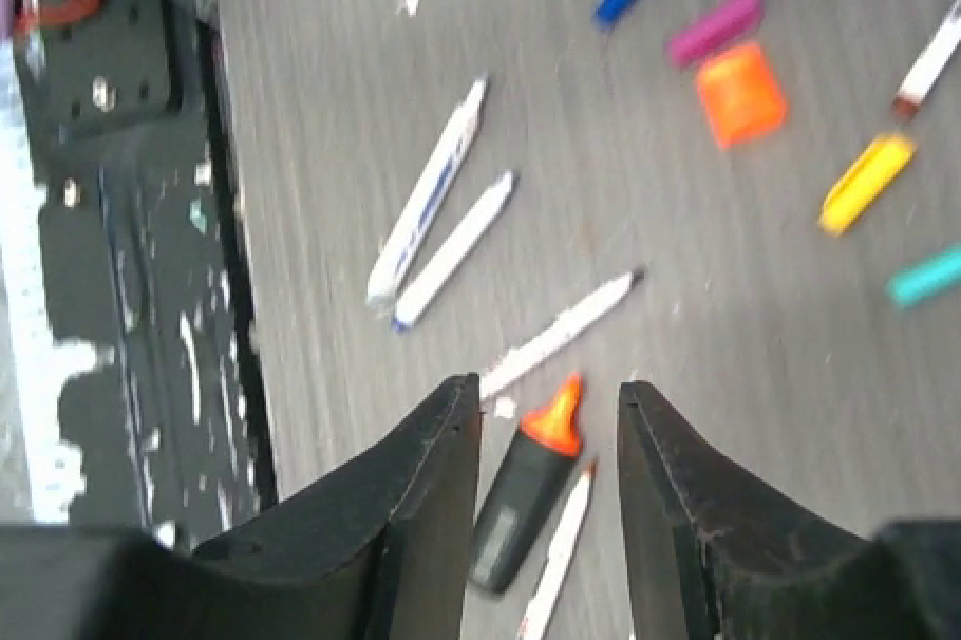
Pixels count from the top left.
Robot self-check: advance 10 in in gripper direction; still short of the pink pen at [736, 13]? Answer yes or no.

No

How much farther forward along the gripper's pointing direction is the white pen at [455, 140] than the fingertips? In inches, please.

Approximately 7.9 in

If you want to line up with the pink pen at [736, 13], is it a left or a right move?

Right

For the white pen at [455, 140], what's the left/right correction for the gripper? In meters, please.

0.043 m to the left

